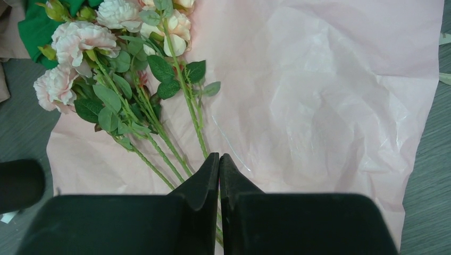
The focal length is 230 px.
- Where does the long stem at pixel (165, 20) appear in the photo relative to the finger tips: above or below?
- The long stem at pixel (165, 20) appears above the finger tips in the photo.
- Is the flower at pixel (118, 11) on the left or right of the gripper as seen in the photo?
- Left, no doubt.
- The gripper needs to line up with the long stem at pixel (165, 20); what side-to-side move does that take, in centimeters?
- Around 7.6 cm left.
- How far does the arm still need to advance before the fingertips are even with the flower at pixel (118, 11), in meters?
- Approx. 0.246 m.
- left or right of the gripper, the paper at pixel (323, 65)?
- Right!
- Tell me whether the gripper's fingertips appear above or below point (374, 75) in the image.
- The gripper's fingertips appear below point (374, 75) in the image.
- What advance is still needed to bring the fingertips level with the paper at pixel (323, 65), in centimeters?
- About 15.7 cm along the axis.
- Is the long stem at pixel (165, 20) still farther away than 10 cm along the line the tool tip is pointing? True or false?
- true
